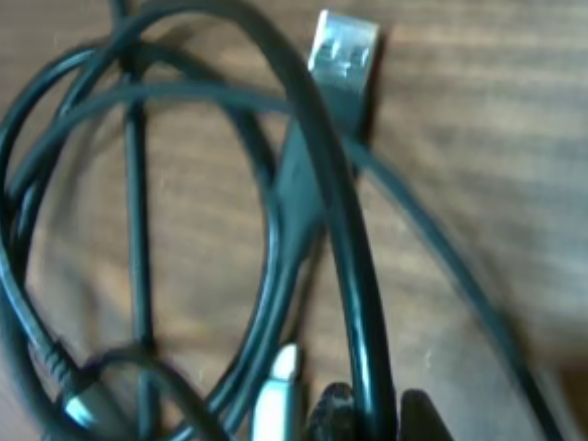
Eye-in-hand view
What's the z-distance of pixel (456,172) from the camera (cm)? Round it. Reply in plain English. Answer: Seen from the camera, pixel (456,172) lies at a depth of 12 cm.
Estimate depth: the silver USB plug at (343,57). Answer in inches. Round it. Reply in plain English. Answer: Seen from the camera, the silver USB plug at (343,57) lies at a depth of 5 in.
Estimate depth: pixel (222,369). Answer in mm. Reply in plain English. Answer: Seen from the camera, pixel (222,369) lies at a depth of 160 mm.
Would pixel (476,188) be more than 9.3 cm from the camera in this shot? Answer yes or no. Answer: Yes.
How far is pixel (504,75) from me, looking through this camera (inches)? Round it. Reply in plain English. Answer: In camera coordinates, pixel (504,75) has a depth of 4 in.
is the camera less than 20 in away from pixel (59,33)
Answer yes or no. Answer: Yes.
